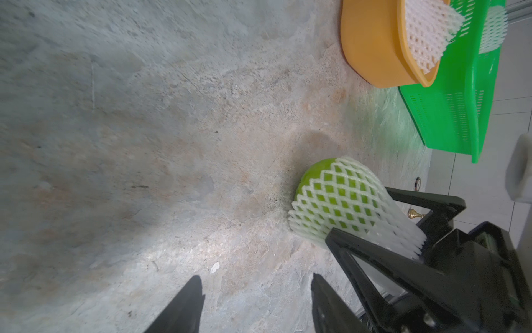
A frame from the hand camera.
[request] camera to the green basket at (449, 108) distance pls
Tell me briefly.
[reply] Roughly 0.312 meters from the viewpoint.
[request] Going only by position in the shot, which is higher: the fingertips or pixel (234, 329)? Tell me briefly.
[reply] The fingertips are higher in the shot.
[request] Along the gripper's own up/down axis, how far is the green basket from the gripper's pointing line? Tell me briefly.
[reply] Approximately 0.041 meters up.
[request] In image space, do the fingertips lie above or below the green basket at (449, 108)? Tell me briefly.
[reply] In the picture, the fingertips are below the green basket at (449, 108).
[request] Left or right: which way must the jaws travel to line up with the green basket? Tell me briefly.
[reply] From what I can see, right.
